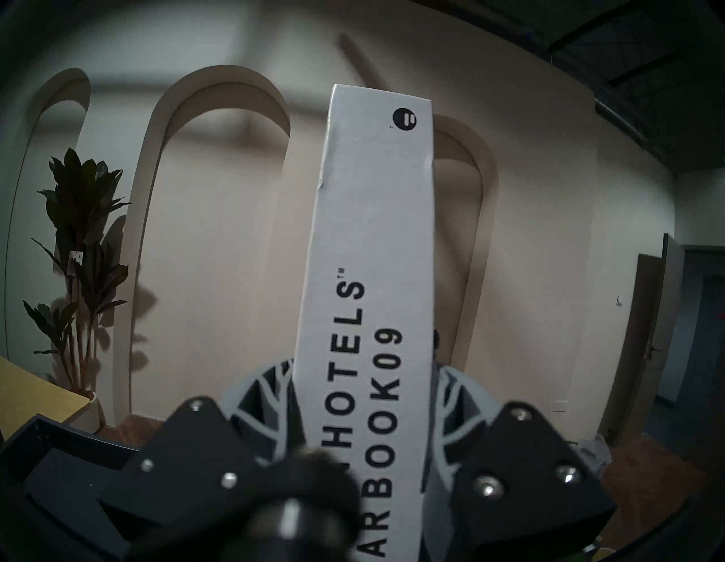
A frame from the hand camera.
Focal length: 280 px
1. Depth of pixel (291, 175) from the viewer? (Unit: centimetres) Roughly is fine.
Somewhere near 144 centimetres.
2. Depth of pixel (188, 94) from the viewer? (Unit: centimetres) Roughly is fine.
Somewhere near 144 centimetres.
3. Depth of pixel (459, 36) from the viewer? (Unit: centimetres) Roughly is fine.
Somewhere near 152 centimetres.
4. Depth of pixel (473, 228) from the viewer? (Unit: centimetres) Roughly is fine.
Somewhere near 183 centimetres.
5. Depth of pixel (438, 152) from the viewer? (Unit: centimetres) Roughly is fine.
Somewhere near 175 centimetres.
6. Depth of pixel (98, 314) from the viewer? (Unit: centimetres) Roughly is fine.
Somewhere near 128 centimetres.
